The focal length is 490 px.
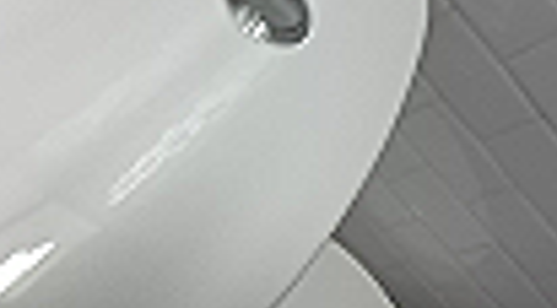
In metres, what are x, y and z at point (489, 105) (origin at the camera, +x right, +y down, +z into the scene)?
(0.238, -0.055, 0.542)

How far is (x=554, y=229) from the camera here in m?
0.60

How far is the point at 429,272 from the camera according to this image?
749 millimetres

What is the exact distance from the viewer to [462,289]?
735 mm

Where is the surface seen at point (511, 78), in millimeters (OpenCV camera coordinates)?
(247, -81, 508)

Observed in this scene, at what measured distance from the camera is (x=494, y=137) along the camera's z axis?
56.5cm

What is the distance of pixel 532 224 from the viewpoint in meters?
0.61

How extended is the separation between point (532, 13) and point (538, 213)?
265 millimetres

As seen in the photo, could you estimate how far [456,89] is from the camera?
0.55m

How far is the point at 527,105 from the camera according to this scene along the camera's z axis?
1.714ft

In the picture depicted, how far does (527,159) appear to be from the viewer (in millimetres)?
560

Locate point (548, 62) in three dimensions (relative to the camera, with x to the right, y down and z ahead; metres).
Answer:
(0.272, -0.093, 0.480)

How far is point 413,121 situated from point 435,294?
32.0cm

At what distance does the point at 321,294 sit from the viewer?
69.5 cm
